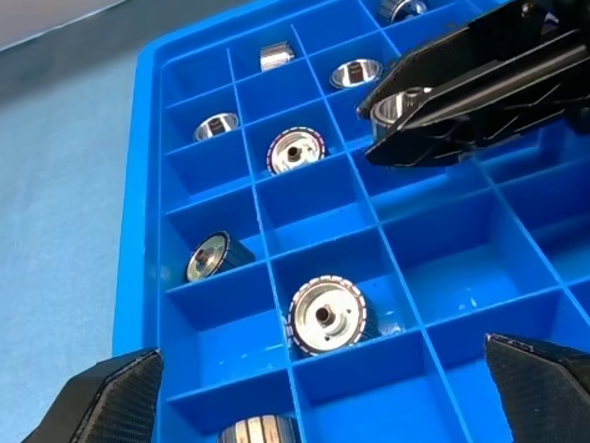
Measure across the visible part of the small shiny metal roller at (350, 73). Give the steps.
Real size ≈ 2.9 cm
Endpoints: (331, 79), (380, 65)
Size in pixels = sqrt((380 - 331)^2 + (79 - 65)^2) = 51 px
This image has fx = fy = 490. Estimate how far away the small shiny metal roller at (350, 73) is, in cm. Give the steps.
Distance from the camera = focal length * real size / size in pixels = 490 * 2.9 / 51 = 27.9 cm
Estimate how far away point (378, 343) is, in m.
0.179
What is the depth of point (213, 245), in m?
0.239
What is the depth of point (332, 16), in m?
0.315
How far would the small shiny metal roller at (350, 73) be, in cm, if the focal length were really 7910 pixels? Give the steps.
Distance from the camera = focal length * real size / size in pixels = 7910 * 2.9 / 51 = 449.8 cm
